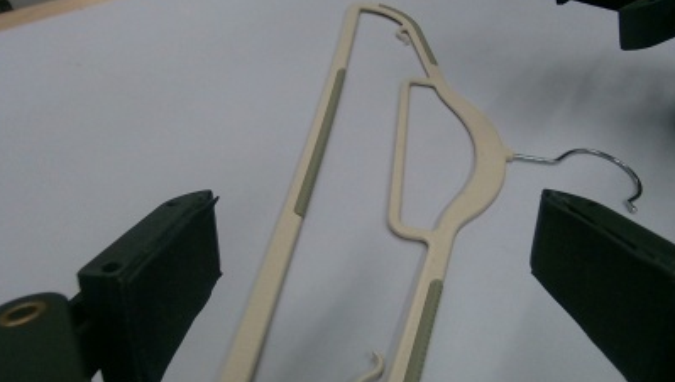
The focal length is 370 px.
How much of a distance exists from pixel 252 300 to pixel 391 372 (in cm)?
6.5

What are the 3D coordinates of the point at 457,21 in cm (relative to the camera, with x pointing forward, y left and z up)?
(36.9, -12.2, 17.3)

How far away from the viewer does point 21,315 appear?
5.9 centimetres

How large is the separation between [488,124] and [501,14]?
0.207 meters

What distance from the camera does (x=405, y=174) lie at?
220 mm

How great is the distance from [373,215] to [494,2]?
0.347 m

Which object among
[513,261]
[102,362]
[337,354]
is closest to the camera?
[102,362]

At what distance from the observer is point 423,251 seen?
184 mm

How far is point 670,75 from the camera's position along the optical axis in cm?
31.5

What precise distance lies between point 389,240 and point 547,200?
4.12 inches

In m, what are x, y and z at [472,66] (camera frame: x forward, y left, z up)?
(0.310, -0.115, 0.106)

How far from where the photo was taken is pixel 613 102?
28.3 centimetres

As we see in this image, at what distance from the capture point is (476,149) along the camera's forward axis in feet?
0.767

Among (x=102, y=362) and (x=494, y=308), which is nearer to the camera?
(x=102, y=362)

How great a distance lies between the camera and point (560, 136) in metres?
0.253

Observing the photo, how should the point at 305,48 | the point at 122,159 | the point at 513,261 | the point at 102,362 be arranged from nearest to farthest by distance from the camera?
the point at 102,362 < the point at 513,261 < the point at 122,159 < the point at 305,48

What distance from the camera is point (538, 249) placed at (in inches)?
3.62

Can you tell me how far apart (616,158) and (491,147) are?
3.37 inches

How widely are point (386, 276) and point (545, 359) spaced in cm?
7.3

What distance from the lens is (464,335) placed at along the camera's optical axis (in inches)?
6.18

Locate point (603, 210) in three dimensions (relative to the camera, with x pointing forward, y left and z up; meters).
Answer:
(0.080, -0.058, -0.004)

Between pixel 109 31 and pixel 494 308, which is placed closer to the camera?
pixel 494 308
